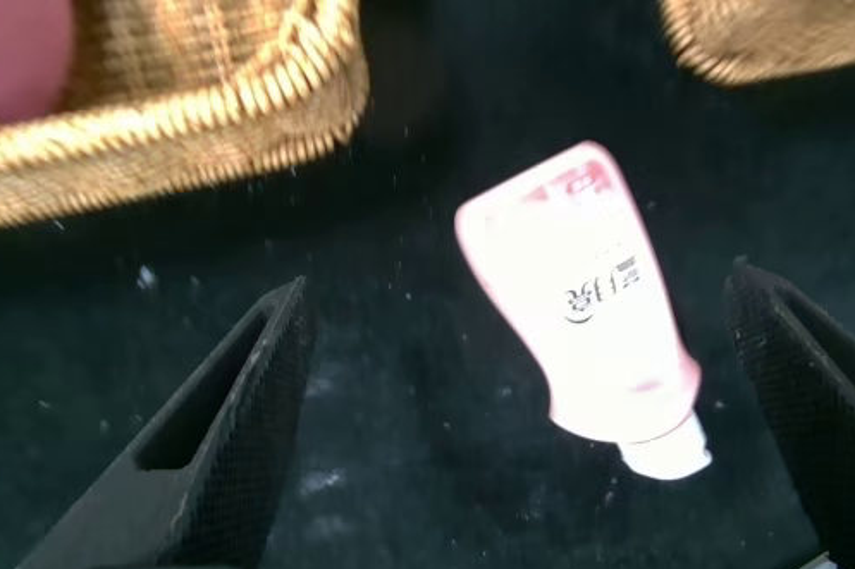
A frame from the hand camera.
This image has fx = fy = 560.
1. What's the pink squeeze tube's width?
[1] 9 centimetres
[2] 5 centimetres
[2] 5 centimetres
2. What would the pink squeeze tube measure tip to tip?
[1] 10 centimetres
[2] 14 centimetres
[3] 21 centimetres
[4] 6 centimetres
[1] 10 centimetres
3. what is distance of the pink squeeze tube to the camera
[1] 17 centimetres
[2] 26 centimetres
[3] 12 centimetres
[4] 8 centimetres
[1] 17 centimetres
